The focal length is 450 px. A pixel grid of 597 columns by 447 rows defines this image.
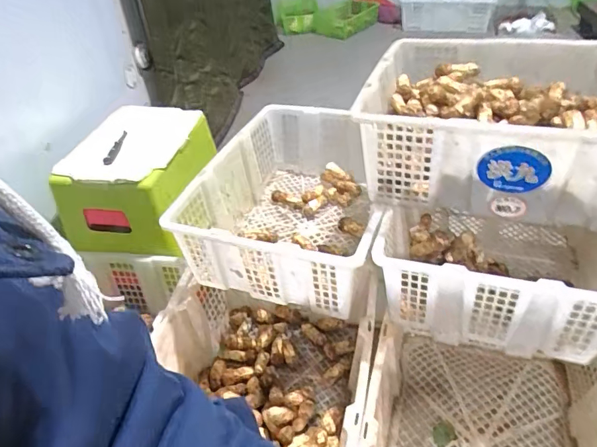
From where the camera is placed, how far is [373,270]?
859 mm

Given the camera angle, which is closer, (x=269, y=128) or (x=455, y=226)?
(x=455, y=226)

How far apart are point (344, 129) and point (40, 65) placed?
0.88m

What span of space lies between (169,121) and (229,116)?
2.596 ft

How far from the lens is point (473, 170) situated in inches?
25.46

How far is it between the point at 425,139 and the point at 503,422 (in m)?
0.50

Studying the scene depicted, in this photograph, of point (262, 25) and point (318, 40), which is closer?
point (262, 25)

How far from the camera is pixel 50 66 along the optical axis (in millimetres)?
1270

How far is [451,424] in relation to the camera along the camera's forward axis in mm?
770

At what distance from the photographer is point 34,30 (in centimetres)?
118.9

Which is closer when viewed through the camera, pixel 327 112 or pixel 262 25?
pixel 327 112

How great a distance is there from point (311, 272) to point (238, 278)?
6.45 inches

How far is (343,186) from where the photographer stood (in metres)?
1.02

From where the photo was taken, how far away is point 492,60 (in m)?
0.83

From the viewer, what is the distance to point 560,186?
2.024 feet

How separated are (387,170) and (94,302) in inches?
23.42

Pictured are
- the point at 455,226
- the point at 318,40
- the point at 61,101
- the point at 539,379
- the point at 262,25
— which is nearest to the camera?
the point at 539,379

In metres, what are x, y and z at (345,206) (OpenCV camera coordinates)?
(0.105, -0.038, 1.005)

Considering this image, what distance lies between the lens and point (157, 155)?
3.374ft

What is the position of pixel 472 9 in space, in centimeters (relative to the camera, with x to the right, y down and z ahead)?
(88.7, -109.0, 230.0)

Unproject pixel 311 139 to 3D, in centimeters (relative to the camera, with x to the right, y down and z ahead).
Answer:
(3.2, -20.7, 111.9)

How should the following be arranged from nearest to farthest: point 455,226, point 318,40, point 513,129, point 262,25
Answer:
point 513,129 < point 455,226 < point 262,25 < point 318,40

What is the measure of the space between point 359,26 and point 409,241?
78.90 inches
